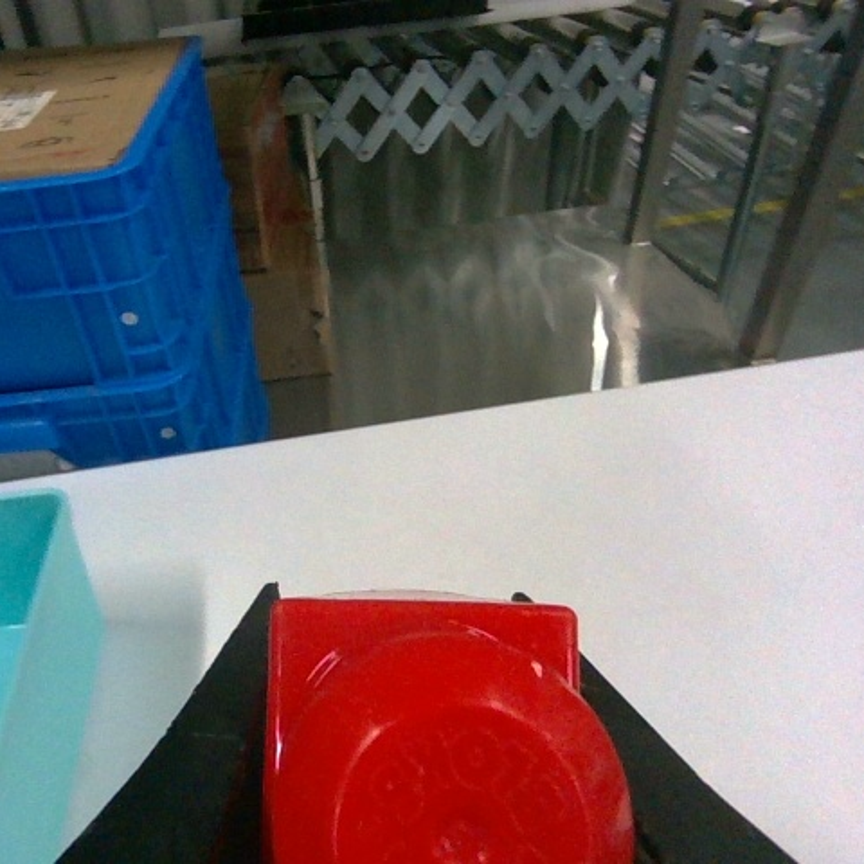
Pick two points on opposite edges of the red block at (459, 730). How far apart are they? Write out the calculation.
True size ≈ 3.2 cm
Edge pixels: (267, 730), (607, 730)
Apparent size = 607 − 267 = 340 px
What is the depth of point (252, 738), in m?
0.07
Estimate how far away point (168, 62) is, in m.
0.70
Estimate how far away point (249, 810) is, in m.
0.07
